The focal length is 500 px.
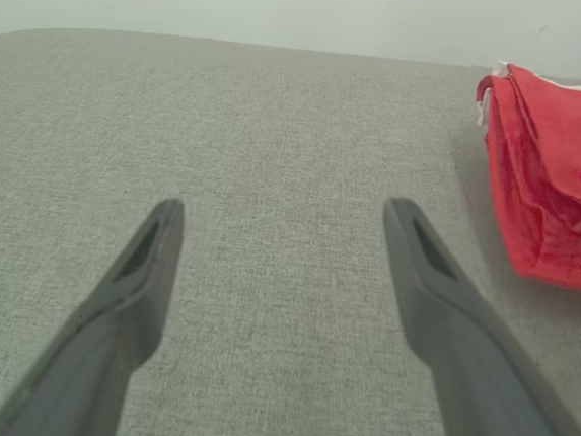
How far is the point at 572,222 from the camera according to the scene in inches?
7.88

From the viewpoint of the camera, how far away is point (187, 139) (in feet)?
0.976

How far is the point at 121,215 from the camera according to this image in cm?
24.6

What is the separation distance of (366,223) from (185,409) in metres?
0.125

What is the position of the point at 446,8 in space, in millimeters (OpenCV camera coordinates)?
(191, -255, 586)

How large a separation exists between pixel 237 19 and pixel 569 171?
0.487m

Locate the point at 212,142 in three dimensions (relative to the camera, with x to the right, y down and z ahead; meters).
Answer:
(-0.047, -0.046, 0.297)

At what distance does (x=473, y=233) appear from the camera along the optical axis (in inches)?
9.93

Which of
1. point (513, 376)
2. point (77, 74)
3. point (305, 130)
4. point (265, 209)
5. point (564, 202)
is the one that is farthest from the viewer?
point (77, 74)

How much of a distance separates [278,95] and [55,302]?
0.213 metres

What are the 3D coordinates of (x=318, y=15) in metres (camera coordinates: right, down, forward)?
(0.036, -0.252, 0.598)

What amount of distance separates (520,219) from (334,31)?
0.455 metres

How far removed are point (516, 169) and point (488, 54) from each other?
44.9cm

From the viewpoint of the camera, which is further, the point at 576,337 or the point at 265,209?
the point at 265,209

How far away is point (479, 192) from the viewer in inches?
10.94

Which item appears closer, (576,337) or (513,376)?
(513,376)

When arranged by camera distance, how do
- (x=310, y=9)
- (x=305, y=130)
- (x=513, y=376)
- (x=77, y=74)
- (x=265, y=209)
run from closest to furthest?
(x=513, y=376) → (x=265, y=209) → (x=305, y=130) → (x=77, y=74) → (x=310, y=9)

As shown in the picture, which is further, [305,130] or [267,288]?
[305,130]

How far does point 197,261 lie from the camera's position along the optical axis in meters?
0.227

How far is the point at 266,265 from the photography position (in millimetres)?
228

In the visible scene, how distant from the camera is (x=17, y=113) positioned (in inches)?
12.57

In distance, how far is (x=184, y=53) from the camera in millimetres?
416
